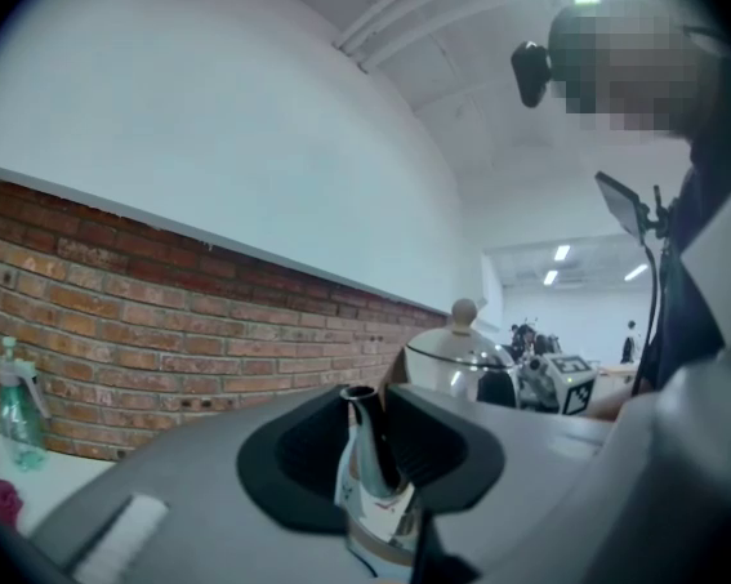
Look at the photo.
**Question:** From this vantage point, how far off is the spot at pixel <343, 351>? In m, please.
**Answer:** 0.810 m

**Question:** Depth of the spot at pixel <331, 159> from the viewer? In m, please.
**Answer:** 0.623 m

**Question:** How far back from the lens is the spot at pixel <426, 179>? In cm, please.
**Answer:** 128.7 cm

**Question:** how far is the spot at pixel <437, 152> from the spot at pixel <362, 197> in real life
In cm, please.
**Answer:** 151.4 cm

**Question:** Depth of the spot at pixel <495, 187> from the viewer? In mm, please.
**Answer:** 1826 mm

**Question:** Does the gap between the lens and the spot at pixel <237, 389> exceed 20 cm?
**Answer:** yes

